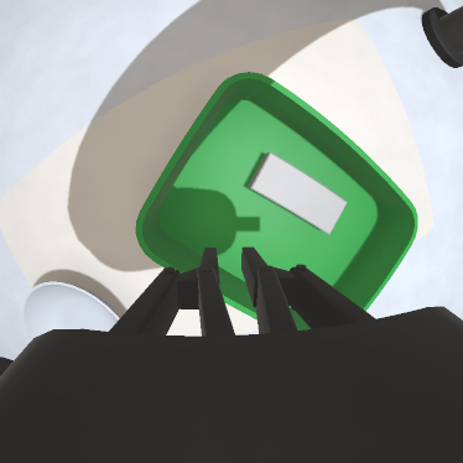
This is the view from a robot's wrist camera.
Q1. What is the full left/right, up/down, forward/back move of the jaws toward the spot at (x=29, y=20)? I need it in cm.
A1. 23.3 centimetres left, 25.9 centimetres up and 10.2 centimetres forward, relative to the hand.

Q2. I'm trying to aim at the block — tell me the sideways and up/down shift. I need it in cm.
A2. Needs 6.3 centimetres right and 3.1 centimetres up to point at the block.

Q3. With a tolerance of 4.9 centimetres, is the gripper pointed at the bin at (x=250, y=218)? (Y/N)
A3. Y

Q4. For alignment with the spot at (x=22, y=135), what lateral step should the arm take? I need it in cm.
A4. 21.6 centimetres left, more or less.

Q5. Is the spot at (x=138, y=69) less than 30 centimetres away from the gripper tips or not? (Y/N)
A5. Y

